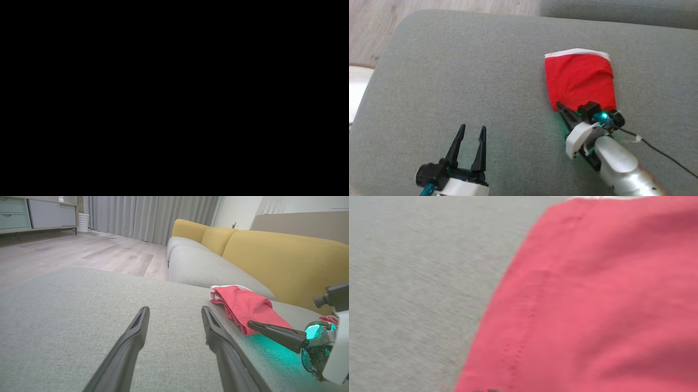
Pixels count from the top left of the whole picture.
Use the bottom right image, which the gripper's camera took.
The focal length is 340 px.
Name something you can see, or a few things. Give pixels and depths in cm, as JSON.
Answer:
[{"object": "garment", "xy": [691, 375], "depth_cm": 10.7}]

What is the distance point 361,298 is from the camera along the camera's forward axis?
204 mm

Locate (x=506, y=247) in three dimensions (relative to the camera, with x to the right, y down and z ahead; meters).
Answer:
(-0.012, -0.032, 0.251)

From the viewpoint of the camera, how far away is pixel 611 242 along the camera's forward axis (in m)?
0.147

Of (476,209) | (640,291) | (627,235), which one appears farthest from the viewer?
(476,209)

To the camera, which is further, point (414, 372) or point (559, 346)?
point (414, 372)

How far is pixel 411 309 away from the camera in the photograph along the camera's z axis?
0.631 feet

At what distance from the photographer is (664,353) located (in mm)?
109

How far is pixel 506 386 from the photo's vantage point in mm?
107

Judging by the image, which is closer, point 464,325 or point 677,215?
point 677,215

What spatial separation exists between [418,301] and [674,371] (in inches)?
5.67

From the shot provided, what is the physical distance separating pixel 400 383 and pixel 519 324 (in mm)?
67

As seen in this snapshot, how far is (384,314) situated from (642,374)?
145 mm

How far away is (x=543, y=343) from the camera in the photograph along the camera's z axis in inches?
4.55

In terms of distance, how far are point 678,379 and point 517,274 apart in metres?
0.070

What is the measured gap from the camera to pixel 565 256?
0.145 meters

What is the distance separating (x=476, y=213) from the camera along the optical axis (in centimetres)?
31.1

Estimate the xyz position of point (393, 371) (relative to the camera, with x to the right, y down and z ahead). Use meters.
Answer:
(-0.063, 0.036, 0.153)
